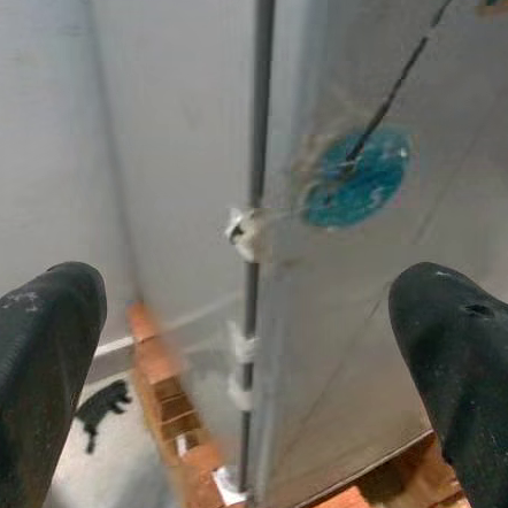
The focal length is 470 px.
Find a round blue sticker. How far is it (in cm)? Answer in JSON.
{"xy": [348, 191], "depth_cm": 26.4}
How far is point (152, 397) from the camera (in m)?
0.81
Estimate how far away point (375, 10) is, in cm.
20.1
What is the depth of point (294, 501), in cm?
58.1
